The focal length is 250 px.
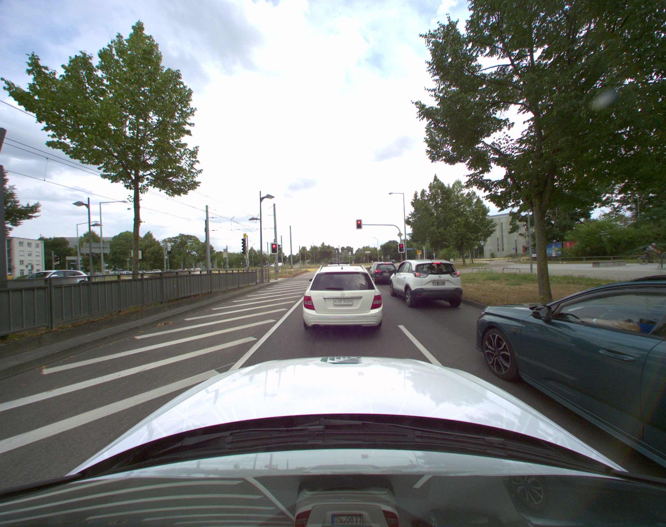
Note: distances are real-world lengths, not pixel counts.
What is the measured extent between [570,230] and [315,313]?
5385 cm

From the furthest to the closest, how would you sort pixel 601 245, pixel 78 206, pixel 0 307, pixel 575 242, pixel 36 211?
pixel 575 242 > pixel 601 245 > pixel 36 211 > pixel 78 206 > pixel 0 307

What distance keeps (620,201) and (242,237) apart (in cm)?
7296

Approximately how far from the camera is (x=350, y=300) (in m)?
4.92

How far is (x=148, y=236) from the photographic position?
70.7 m

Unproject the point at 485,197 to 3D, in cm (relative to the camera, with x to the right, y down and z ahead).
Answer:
(531, -228, 893)

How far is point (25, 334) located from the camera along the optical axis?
426 centimetres

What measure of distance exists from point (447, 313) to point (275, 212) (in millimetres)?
26929

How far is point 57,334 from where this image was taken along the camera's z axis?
14.9 ft

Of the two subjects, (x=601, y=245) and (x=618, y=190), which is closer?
(x=618, y=190)

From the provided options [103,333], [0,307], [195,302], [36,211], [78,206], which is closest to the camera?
[0,307]

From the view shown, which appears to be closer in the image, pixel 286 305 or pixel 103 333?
pixel 103 333

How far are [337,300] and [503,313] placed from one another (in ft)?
9.11

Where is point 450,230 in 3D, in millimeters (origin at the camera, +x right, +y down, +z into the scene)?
(13332, -3635, 29486)

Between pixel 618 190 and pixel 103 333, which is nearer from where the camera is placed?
pixel 103 333

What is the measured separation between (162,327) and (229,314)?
5.73ft

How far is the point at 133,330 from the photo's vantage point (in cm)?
553

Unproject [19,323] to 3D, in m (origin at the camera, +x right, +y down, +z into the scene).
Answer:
(-5.25, 0.99, 4.11)

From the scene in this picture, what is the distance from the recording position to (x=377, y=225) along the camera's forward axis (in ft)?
81.6

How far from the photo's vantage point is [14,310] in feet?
13.3

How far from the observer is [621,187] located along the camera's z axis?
6.26m

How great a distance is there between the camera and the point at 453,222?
30.6 meters

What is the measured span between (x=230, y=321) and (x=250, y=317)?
562 millimetres
